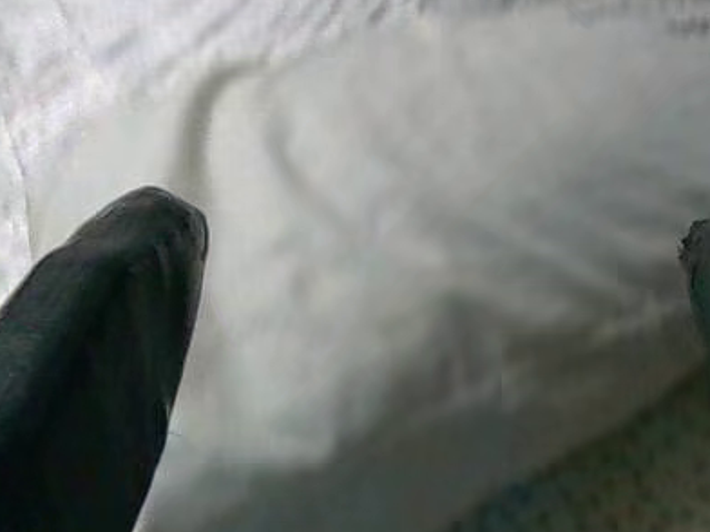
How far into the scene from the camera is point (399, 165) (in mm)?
335

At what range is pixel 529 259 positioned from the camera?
1.035 ft

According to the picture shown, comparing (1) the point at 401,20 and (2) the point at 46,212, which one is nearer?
(2) the point at 46,212

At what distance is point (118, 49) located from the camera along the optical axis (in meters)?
0.777

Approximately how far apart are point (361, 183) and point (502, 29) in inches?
7.08

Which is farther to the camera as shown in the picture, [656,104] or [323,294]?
[656,104]

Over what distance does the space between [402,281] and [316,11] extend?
654mm

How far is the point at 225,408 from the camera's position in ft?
0.837

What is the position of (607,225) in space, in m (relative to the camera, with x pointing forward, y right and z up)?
(0.335, 0.116, 0.019)

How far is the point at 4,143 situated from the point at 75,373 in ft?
2.101

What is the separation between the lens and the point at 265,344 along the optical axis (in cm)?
27.1

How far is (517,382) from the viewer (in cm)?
29.9

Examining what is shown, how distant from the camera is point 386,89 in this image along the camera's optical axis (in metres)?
0.379

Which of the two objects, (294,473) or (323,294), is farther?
(323,294)

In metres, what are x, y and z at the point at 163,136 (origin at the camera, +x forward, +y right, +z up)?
(0.387, -0.100, 0.069)

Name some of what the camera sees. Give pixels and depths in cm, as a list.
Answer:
- pillow [495, 241]: 31.5 cm

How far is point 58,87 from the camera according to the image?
71.0cm

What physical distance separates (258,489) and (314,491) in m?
0.021
